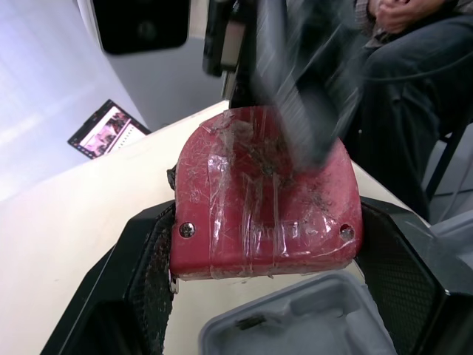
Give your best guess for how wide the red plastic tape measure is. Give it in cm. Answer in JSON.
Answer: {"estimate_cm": 5.4}
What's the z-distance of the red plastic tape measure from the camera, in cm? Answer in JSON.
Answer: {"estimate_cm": 8.6}
